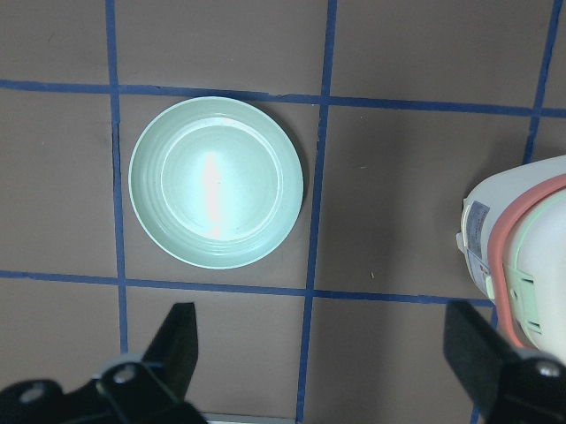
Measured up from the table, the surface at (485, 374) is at 383 mm.
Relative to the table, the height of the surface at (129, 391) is 404 mm.
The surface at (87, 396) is 399 mm above the table.
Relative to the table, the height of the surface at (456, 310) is 362 mm.
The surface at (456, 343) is 364 mm above the table.
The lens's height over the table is 489 mm.
